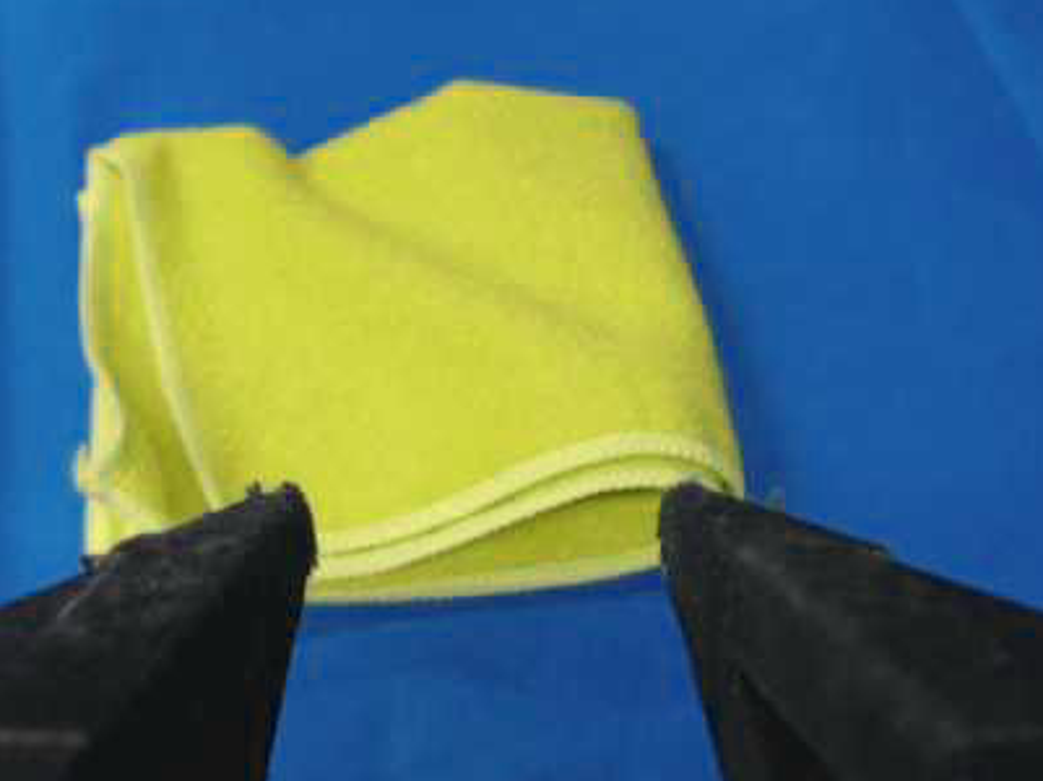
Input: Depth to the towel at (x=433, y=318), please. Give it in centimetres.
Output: approximately 40 centimetres
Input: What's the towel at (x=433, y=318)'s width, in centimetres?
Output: approximately 14 centimetres
